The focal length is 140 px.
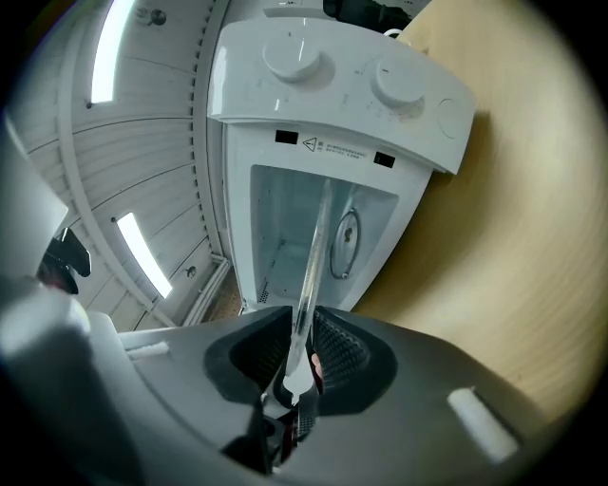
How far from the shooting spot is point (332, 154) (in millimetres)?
125

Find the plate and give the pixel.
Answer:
[309,276]

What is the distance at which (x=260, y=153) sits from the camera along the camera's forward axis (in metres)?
0.128

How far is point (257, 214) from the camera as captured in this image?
196mm

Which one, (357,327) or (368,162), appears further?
(368,162)

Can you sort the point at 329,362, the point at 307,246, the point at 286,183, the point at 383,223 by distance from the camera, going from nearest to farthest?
1. the point at 329,362
2. the point at 383,223
3. the point at 286,183
4. the point at 307,246

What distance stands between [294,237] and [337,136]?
1.303 ft

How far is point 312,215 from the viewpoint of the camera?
0.449 metres

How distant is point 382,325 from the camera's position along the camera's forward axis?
0.072m

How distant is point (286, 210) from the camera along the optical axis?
44.1cm

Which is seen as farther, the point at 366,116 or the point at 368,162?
the point at 368,162

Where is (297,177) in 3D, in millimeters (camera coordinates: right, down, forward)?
(-19, -177, 384)

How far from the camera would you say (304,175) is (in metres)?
0.382

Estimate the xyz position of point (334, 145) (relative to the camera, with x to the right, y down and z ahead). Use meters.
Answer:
(0.029, -0.089, 0.120)

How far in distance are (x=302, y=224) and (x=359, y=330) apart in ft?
1.356

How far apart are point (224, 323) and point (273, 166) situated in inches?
5.50

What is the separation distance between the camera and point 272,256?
0.403 m

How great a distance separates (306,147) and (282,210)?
0.322m
